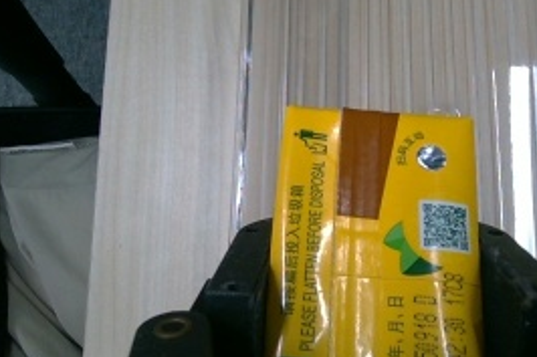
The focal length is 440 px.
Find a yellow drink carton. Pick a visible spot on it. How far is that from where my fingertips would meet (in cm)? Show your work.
Where the fingertips would meet: pixel (359, 245), depth ≈ 11.2 cm
Yellow drink carton: pixel (372, 180), depth ≈ 8.0 cm
Forward = object depth - fingertip depth = 8.0 - 11.2 = -3.2 cm
Right of the fingertips ≈ 0.0 cm
Down from the fingertips ≈ -1.4 cm
Straight-line distance = sqrt(forward^2 + right^2 + down^2) = sqrt((-3.2)^2 + 0.0^2 + (-1.4)^2) = 3.5 cm
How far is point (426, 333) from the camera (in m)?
0.072
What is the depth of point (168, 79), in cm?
21.5
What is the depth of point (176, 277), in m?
0.199
